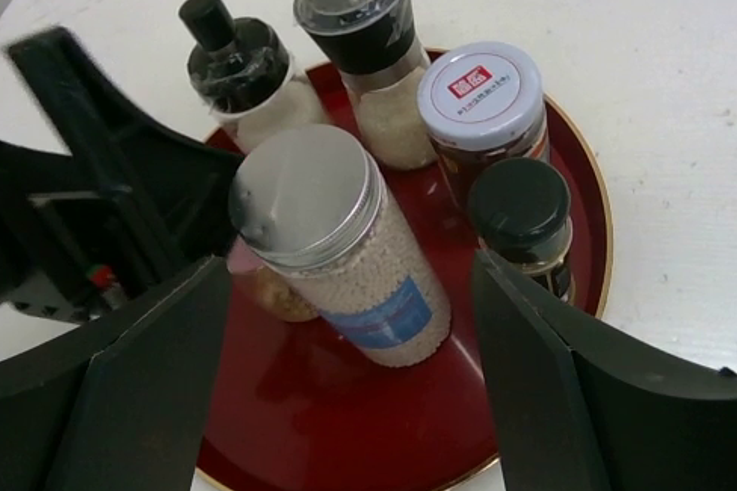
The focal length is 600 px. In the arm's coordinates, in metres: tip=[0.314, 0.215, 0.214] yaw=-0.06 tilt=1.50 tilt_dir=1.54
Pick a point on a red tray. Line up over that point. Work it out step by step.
Red tray: at (320, 432)
Spot straight below the gripper: (487, 440)
Error right in the picture ≈ -0.090 m
Error up in the picture ≈ 0.011 m
Picture right, in the arm's axes = (cos(yaw), sin(yaw)) = (cos(-0.06), sin(-0.06)) = (0.998, -0.060)
Picture up, in the arm's axes = (-sin(yaw), cos(yaw)) = (0.060, 0.998)
Move = error right · picture right + error up · picture up = -0.090 · (0.998, -0.060) + 0.011 · (0.060, 0.998) = (-0.089, 0.016) m
Goal = tip + move = (0.314, 0.215) + (-0.089, 0.016) = (0.225, 0.231) m
Length of the move = √((-0.089)² + 0.016²) = 0.090 m
Lined up already (within 0.02 m)? 0.090 ≥ 0.02, so no
